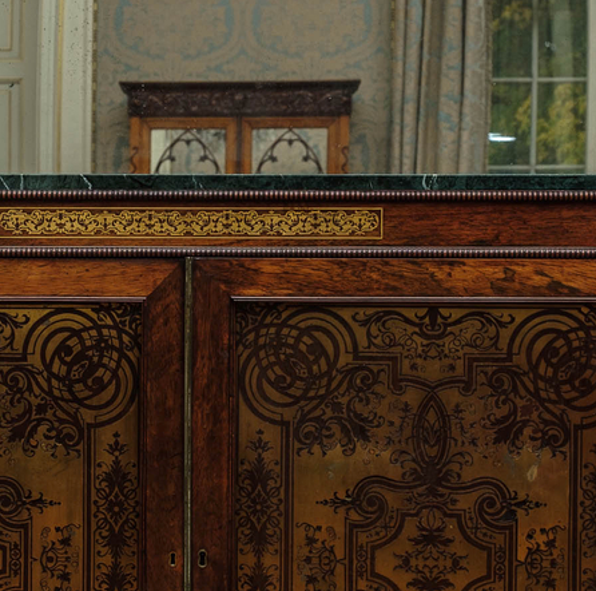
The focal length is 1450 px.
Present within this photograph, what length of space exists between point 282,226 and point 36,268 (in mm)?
407

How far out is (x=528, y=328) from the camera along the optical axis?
2.39 metres

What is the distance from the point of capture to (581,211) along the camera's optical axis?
7.83 feet

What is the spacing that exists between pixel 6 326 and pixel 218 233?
0.38m

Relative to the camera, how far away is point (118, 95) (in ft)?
9.00

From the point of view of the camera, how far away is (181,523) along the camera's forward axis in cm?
236

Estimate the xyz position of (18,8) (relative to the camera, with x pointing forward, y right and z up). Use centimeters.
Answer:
(274, -53, 55)

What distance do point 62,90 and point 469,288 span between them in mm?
890

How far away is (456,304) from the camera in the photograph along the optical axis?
2.38m

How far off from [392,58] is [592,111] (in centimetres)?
40

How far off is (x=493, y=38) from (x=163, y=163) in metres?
0.67

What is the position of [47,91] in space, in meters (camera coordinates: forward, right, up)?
(2.73, -0.48, 0.39)

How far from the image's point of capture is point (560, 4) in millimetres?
2837

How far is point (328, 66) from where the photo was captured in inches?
109

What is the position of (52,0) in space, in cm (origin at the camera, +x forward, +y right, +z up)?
(274, -47, 56)

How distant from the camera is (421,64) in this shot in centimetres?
278

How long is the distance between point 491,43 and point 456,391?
77 cm

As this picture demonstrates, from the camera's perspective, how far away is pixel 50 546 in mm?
2343
